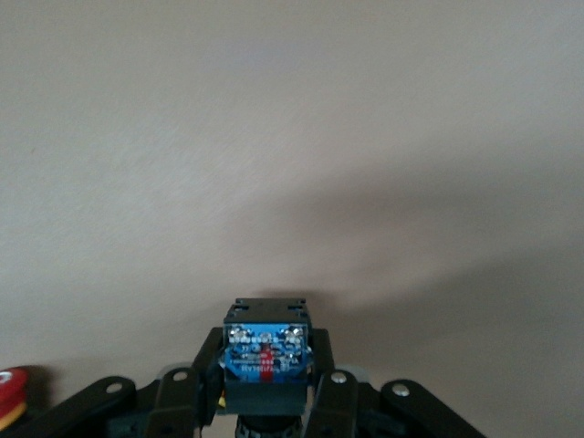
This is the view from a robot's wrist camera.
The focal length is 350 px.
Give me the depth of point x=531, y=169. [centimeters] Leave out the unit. 16.1
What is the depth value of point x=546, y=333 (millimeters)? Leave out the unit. 168
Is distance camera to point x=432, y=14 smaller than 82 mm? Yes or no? no
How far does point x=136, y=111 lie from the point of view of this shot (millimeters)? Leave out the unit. 175
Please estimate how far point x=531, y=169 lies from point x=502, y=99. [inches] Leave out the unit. 1.4
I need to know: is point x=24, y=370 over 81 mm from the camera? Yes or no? yes
